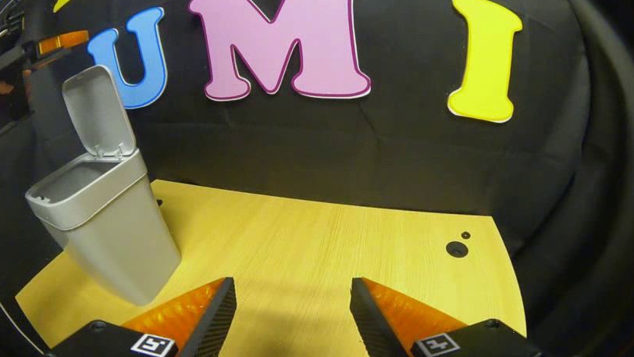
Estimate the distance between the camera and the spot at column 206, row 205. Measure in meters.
I'd say 0.663 m.
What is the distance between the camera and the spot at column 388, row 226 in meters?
Around 0.593 m.
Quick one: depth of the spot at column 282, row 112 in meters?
Close to 0.519 m.
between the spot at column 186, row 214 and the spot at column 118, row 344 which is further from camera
The spot at column 186, row 214, it's more distant.
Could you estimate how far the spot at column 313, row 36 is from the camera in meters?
Somewhere near 0.401 m.
